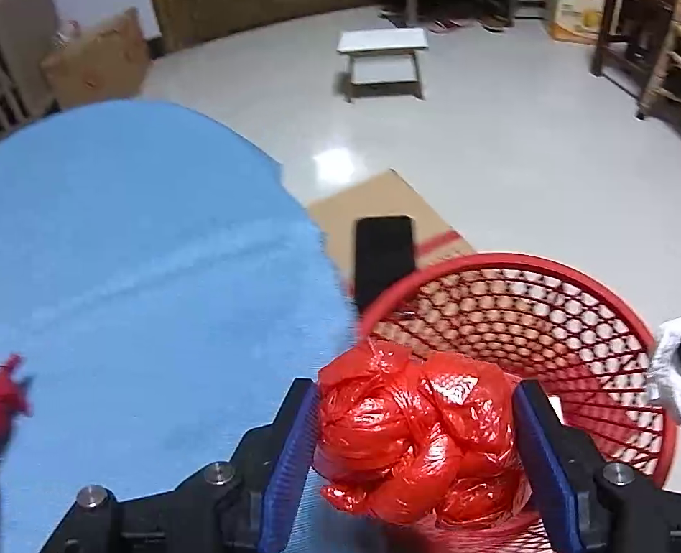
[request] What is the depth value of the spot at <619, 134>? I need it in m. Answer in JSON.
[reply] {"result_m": 1.265}
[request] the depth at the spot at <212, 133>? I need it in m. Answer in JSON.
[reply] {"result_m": 0.414}
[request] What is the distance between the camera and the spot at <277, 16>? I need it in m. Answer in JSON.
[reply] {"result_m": 2.225}
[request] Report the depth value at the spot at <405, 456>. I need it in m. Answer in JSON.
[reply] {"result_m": 0.105}
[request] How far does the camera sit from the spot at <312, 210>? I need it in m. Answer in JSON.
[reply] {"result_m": 0.566}
